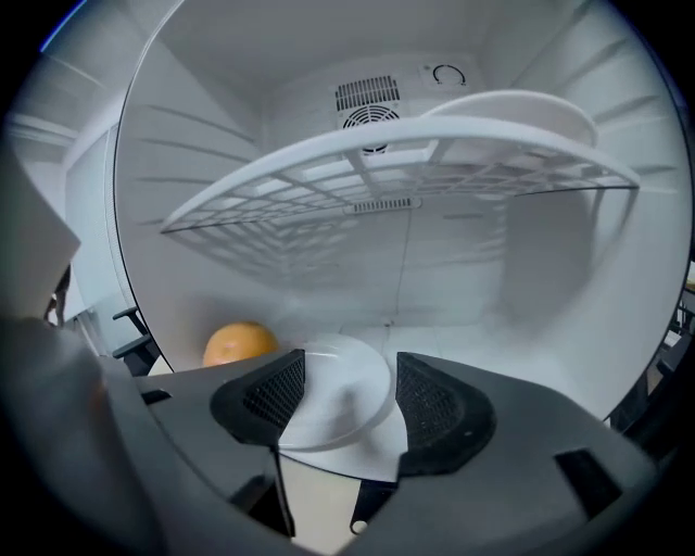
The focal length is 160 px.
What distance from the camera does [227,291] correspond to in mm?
165

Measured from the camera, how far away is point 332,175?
0.254 feet

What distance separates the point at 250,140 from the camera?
0.592 feet

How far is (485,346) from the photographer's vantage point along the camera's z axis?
143mm

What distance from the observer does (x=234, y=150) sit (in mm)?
159

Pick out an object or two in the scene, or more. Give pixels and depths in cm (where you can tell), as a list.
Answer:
- bare white plate (338, 396): 12.1 cm
- wire shelf (327, 186)

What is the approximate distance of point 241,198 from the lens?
86 millimetres

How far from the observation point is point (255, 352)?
0.110m

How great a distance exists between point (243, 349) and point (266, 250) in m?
0.166

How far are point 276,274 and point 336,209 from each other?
13.8cm

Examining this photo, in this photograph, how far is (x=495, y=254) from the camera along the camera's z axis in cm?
17.1

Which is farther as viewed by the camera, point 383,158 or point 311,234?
point 311,234

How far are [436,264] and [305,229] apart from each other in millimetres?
195

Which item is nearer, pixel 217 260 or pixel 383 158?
pixel 383 158

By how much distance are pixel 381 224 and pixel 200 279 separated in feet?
0.727

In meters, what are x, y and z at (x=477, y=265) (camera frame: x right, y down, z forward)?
(0.167, -0.010, 0.183)

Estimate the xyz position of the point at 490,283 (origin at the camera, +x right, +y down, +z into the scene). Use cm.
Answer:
(18.9, 1.4, 18.0)

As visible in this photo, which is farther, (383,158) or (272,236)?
(272,236)
